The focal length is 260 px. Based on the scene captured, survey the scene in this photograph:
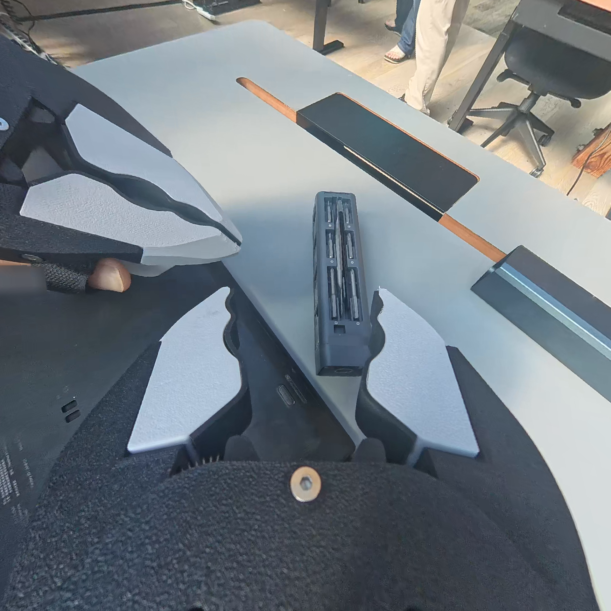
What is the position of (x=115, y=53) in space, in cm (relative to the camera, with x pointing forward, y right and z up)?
(183.1, -135.8, 179.9)

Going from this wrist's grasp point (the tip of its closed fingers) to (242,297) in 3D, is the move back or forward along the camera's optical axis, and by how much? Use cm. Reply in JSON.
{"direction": "forward", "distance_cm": 8.4}

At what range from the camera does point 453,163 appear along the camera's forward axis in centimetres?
34.8

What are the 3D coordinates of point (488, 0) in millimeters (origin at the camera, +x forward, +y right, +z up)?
(3015, 2158, 3588)

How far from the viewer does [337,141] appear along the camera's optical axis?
1.150ft

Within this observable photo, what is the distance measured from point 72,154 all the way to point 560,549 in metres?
0.196

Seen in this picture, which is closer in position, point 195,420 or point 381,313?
point 195,420

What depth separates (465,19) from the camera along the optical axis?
266.5 cm

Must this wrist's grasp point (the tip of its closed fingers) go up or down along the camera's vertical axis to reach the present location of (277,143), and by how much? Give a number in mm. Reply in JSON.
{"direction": "up", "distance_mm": 204}

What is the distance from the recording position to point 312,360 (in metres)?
0.215

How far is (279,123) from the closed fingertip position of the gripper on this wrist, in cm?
32.4

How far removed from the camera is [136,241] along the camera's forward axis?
0.119 meters

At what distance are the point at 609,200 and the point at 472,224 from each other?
2152mm

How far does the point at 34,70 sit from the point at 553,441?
1.262ft

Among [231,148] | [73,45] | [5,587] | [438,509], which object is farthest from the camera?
[73,45]

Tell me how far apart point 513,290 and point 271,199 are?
0.254 m

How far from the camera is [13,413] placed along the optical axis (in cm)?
16.8

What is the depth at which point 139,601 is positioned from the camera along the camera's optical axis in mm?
37

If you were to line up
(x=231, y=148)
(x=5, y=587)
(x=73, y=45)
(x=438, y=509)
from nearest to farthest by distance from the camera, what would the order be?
1. (x=438, y=509)
2. (x=5, y=587)
3. (x=231, y=148)
4. (x=73, y=45)

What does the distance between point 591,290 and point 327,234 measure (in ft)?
0.952

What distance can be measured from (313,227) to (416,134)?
0.825 ft

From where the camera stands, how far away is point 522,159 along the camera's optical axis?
5.420 ft

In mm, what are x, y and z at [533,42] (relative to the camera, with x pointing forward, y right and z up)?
(1225, 1088, 1257)

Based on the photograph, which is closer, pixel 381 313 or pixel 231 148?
pixel 381 313

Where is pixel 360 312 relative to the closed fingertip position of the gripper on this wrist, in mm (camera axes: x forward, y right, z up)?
(52, 42, -14)

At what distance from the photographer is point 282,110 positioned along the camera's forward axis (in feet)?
1.265

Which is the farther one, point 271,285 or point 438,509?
point 271,285
